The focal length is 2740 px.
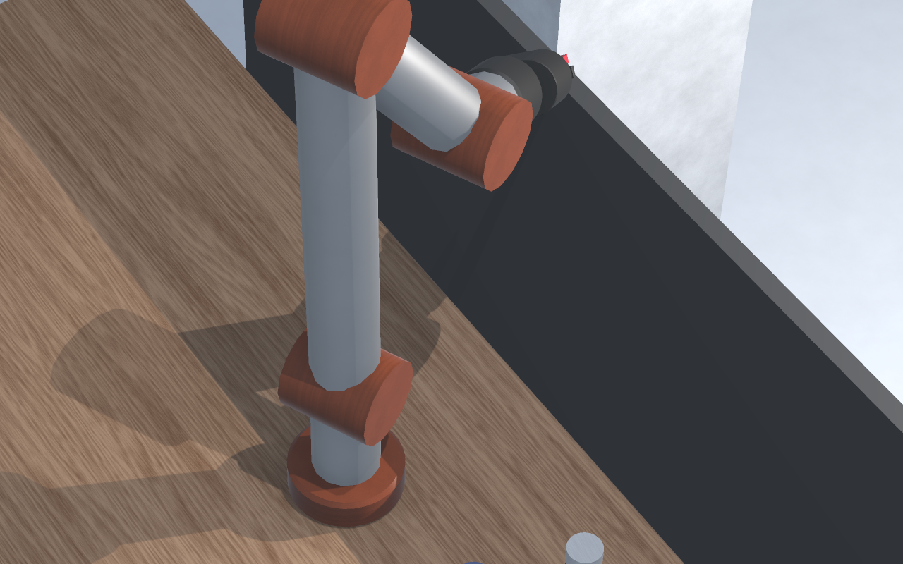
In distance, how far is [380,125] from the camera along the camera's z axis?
2.96 m

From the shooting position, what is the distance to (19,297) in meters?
2.64

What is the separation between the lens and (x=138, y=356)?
102.09 inches

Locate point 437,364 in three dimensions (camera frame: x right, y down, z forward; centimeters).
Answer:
(-1.4, 7.8, 259.6)

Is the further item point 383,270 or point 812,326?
point 383,270

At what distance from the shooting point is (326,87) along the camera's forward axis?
2.06 m

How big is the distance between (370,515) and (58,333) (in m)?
0.37

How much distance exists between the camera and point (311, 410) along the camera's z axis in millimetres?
2375

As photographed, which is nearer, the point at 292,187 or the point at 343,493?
the point at 343,493

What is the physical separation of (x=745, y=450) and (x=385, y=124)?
2.020 feet

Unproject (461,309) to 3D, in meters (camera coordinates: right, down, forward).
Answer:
(0.011, 0.030, 2.990)

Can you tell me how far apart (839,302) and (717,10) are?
2.057 feet

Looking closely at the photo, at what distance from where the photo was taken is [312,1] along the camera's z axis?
2.02 metres

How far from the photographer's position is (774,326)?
7.922ft

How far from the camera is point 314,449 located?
2.44 m

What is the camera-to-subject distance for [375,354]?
234.0 centimetres

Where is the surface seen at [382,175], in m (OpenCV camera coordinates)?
(-0.077, -0.118, 3.019)

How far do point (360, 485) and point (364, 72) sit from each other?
0.55 m

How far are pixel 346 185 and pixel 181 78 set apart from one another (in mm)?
731

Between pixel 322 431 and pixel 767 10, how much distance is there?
1921 millimetres
